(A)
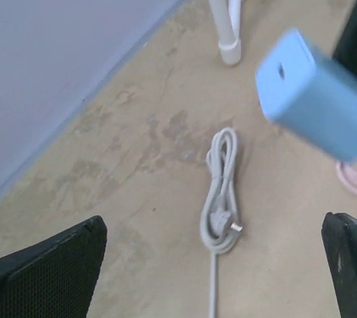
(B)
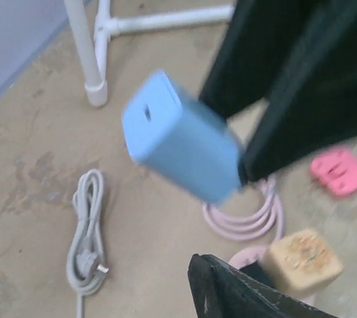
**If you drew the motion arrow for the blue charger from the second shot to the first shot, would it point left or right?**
Right.

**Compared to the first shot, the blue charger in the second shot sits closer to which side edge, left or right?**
Left.

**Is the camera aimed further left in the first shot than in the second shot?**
Yes.

